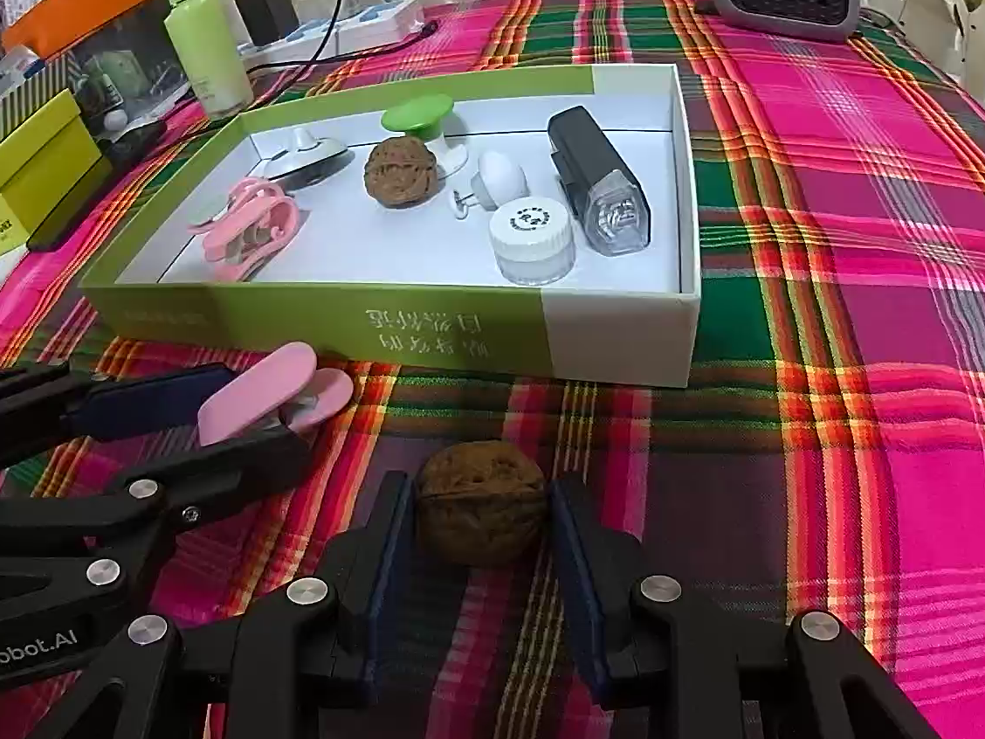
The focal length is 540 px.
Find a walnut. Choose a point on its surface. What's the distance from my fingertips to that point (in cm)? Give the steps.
Where the fingertips would meet: at (481, 501), depth ≈ 12.9 cm
Walnut: at (480, 500), depth ≈ 10.9 cm
Ahead = object depth - fingertip depth = 10.9 - 12.9 = -2.0 cm
Right of the fingertips ≈ 0.0 cm
Down from the fingertips ≈ -0.6 cm
Total distance = √(ahead² + right² + down²) = √((-2.0)² + 0.0² + (-0.6)²) = 2.1 cm
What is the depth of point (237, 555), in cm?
13.4
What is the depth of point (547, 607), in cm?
11.1
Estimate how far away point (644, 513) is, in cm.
12.0
